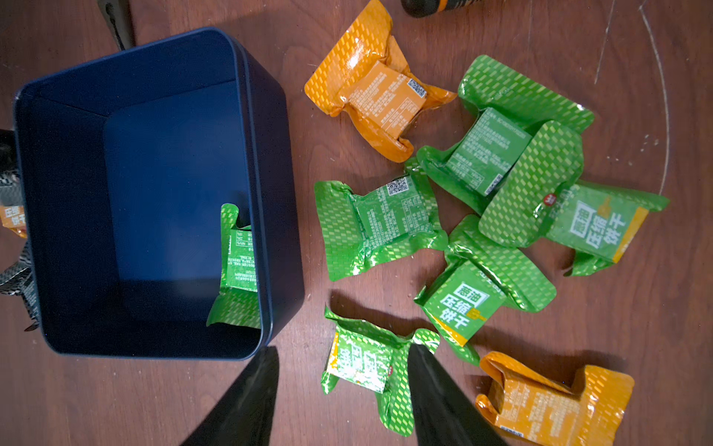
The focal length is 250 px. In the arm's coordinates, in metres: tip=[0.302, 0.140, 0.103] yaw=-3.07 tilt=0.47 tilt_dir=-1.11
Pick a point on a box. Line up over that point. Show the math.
Box: at (277, 193)
Where the gripper would land: (373, 290)
Gap right in the picture ≈ -0.061 m
Gap up in the picture ≈ 0.066 m
Picture right, in the arm's axes = (cos(yaw), sin(yaw)) = (cos(-3.07), sin(-3.07)) = (-0.997, -0.072)
Picture up, in the arm's axes = (-sin(yaw), cos(yaw)) = (0.072, -0.997)
Move = gap right · picture right + gap up · picture up = -0.061 · (-0.997, -0.072) + 0.066 · (0.072, -0.997) = (0.066, -0.061) m
New position = tip + move = (0.302, 0.140) + (0.066, -0.061) = (0.368, 0.079) m
Distance to move = √(0.066² + (-0.061)²) = 0.090 m
Lined up before the move (within 0.02 m)? 0.090 ≥ 0.02, so no
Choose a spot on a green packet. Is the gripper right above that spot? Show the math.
Green packet: at (362, 367)
Where the gripper would land: (373, 290)
Gap right in the picture ≈ -0.005 m
Gap up in the picture ≈ -0.045 m
Picture right, in the arm's axes = (cos(yaw), sin(yaw)) = (cos(-3.07), sin(-3.07)) = (-0.997, -0.072)
Picture up, in the arm's axes = (-sin(yaw), cos(yaw)) = (0.072, -0.997)
Move = gap right · picture right + gap up · picture up = -0.005 · (-0.997, -0.072) + (-0.045) · (0.072, -0.997) = (0.002, 0.045) m
New position = tip + move = (0.302, 0.140) + (0.002, 0.045) = (0.304, 0.185) m
Distance to move = √(0.002² + 0.045²) = 0.045 m
Lined up (within 0.02 m)? 0.045 ≥ 0.02, so no
